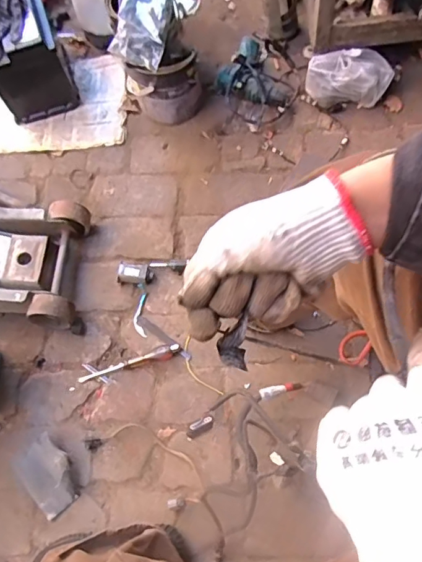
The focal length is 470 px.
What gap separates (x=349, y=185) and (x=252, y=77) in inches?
36.33

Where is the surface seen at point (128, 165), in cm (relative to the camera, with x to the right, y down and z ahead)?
(-18.6, -25.7, 113.7)

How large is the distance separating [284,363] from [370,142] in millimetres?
542

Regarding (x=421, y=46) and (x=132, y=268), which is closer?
(x=132, y=268)

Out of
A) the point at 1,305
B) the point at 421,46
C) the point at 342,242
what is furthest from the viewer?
the point at 421,46

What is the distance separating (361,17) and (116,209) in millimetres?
672

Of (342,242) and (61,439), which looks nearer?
(342,242)

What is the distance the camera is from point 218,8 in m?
1.301

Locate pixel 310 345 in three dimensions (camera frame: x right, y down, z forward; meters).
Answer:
(0.202, 0.131, 0.935)

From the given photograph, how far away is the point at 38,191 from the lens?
1.136 meters

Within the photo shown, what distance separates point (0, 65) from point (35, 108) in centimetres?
11.0

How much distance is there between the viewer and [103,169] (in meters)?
1.141

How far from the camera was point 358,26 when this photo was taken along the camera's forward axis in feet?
3.478

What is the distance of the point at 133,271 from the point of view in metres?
1.007

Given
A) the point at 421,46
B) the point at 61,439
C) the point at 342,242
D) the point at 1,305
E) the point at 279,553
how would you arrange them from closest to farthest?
1. the point at 342,242
2. the point at 279,553
3. the point at 61,439
4. the point at 1,305
5. the point at 421,46

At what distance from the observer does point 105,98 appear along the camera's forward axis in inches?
47.42

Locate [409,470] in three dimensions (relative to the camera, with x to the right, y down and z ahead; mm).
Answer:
(111, 106, 249)

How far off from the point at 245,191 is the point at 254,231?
0.804 m

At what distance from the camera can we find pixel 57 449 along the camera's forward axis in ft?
2.867

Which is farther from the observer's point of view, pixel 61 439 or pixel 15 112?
pixel 15 112

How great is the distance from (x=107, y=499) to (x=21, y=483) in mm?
169

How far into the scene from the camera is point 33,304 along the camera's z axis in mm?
949

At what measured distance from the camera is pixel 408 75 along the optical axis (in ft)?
3.747
